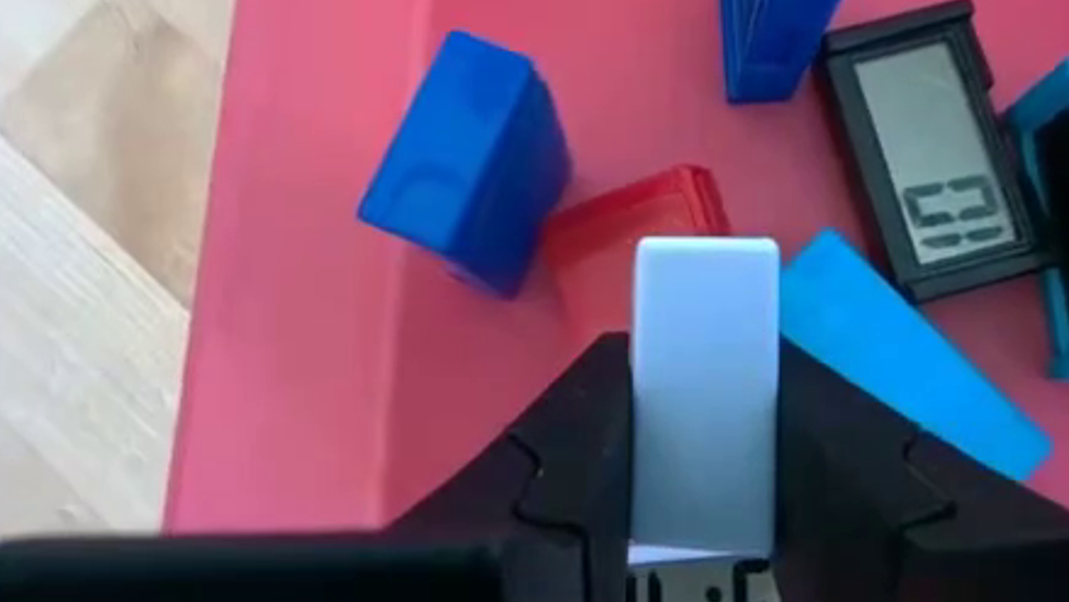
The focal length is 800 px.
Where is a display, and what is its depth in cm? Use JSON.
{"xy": [926, 145], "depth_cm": 16.9}
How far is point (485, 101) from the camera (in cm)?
12.5
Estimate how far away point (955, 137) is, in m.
0.169
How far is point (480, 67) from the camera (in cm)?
12.6
